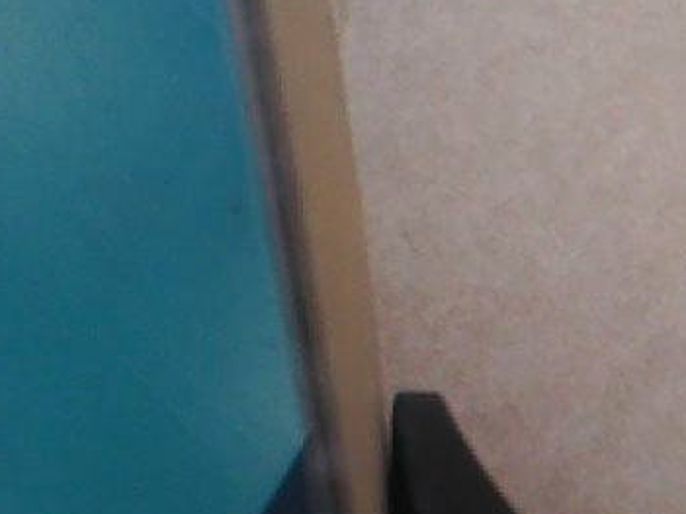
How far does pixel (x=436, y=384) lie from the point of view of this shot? Roughly 24.2 centimetres from the viewpoint.
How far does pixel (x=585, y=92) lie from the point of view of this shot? Roughly 21.4 centimetres from the viewpoint.
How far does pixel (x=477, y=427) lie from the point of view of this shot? Roughly 24.3 centimetres from the viewpoint.
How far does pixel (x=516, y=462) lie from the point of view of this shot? Roughly 24.3 centimetres from the viewpoint.
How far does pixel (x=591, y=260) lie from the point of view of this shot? Roughly 22.4 centimetres from the viewpoint.
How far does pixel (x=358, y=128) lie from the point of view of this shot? Roughly 22.9 centimetres from the viewpoint.
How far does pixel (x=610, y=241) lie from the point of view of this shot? 22.2 centimetres from the camera.
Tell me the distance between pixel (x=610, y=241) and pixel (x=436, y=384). Roughly 5.6 centimetres in a straight line.
